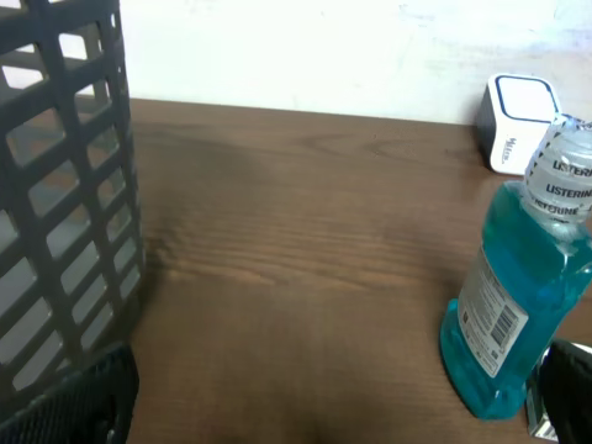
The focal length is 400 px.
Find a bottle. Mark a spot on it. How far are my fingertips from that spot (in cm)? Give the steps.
Where the fingertips would meet: pixel (338, 364), depth ≈ 9.5 cm
Bottle: pixel (537, 296), depth ≈ 18.6 cm
Forward = object depth - fingertip depth = 18.6 - 9.5 = 9.1 cm
Right of the fingertips ≈ 9.2 cm
Down from the fingertips ≈ 0.1 cm
Total distance = sqrt(forward^2 + right^2 + down^2) = sqrt(9.1^2 + 9.2^2 + 0.1^2) = 12.9 cm
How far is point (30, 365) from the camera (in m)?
0.181
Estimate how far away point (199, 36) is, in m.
0.524
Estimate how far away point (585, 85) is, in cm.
56.8
